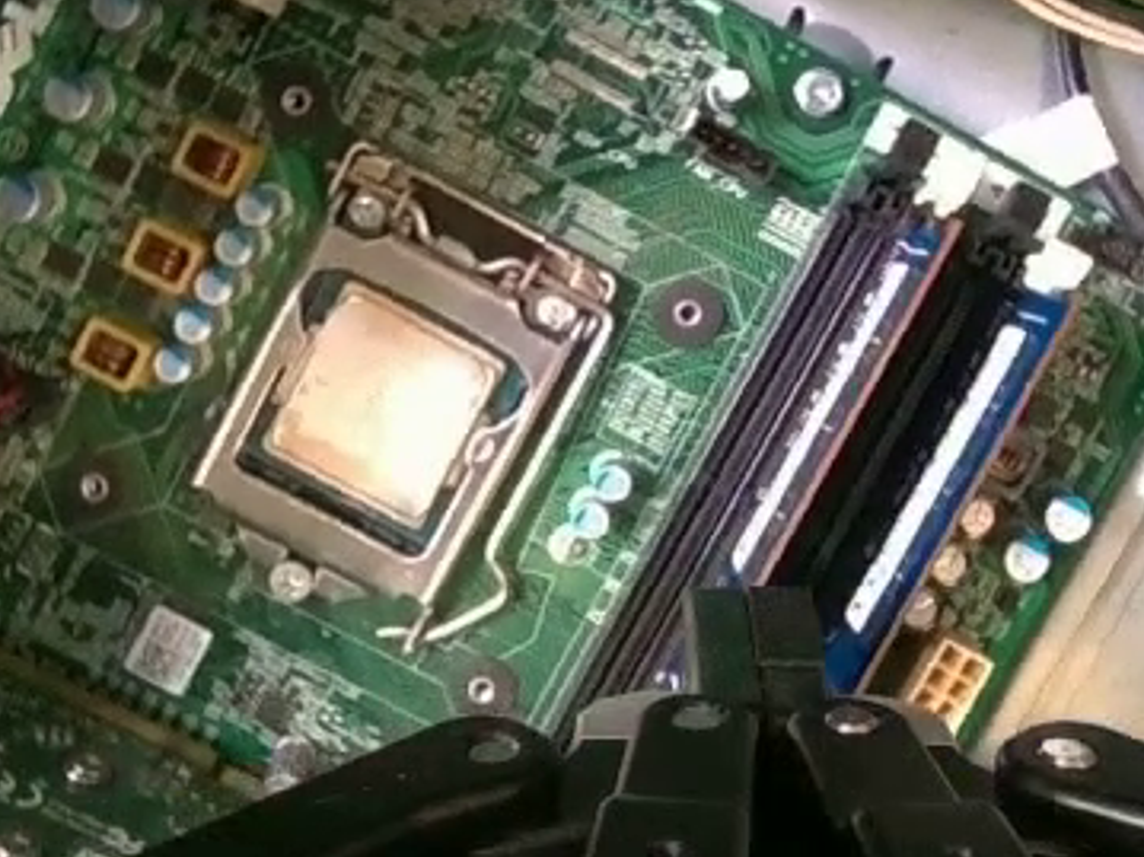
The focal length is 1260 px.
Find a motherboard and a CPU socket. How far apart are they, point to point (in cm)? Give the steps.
Motherboard: pixel (317, 281), depth ≈ 20.8 cm
CPU socket: pixel (409, 390), depth ≈ 21.0 cm
Difference in the image plane ≈ 2.4 cm
Depth difference = 21.0 - 20.8 = 0.2 cm
Straight-line distance = √(difference in the image plane² + depth difference²) = √(2.4² + 0.2²) = 2.4 cm
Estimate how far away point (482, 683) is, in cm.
21.8
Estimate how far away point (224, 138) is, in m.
0.204
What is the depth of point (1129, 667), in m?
0.239
